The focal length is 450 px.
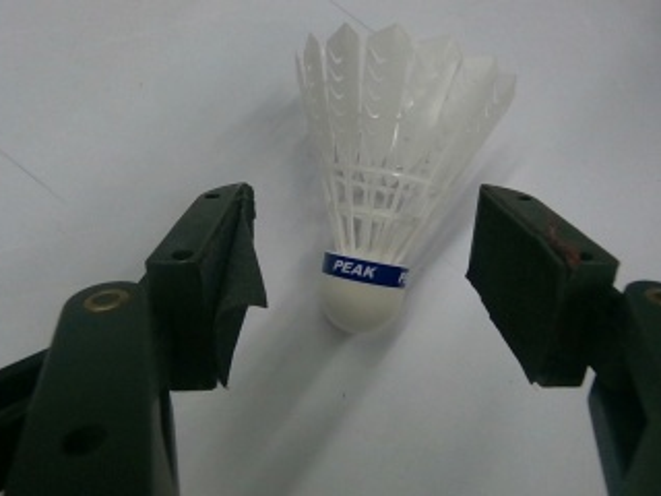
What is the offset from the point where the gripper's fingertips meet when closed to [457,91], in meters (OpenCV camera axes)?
(0.024, -0.034, 0.003)

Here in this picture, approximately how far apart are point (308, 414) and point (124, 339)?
0.277 feet

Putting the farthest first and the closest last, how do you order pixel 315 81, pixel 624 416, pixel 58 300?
pixel 58 300 → pixel 315 81 → pixel 624 416

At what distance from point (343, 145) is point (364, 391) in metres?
0.076

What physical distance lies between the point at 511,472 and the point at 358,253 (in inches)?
3.44

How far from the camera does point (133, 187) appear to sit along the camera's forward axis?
14.9cm

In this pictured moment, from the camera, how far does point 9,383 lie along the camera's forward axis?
68 millimetres

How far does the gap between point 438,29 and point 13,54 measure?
154 mm

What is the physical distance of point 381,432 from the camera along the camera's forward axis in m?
0.139

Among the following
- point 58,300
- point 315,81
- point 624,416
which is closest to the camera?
point 624,416

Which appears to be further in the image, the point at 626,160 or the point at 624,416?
the point at 626,160

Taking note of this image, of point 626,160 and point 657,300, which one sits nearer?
point 657,300

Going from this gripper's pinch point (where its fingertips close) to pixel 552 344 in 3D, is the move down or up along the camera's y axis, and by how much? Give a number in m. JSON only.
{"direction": "down", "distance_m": 0.021}

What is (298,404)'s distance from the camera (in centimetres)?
13.9

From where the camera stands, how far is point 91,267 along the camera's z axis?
0.464 ft

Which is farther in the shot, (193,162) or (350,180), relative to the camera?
(193,162)

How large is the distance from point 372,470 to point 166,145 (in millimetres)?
125

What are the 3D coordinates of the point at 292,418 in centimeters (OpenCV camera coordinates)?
(-1.2, 5.2, 13.7)

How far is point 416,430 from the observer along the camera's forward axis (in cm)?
14.0

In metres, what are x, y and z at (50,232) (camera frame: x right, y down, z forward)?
(-0.088, -0.005, 0.142)

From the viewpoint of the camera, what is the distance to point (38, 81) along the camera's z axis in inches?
6.04

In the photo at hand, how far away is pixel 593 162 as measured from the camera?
0.169 metres

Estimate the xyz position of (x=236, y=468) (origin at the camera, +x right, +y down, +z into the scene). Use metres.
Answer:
(-0.028, 0.065, 0.133)

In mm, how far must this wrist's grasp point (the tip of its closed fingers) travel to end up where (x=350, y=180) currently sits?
19

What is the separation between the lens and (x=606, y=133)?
17.3cm

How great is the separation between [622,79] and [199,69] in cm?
16.7

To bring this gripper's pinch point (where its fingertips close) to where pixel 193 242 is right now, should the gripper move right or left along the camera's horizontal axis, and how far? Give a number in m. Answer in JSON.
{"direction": "left", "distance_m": 0.032}
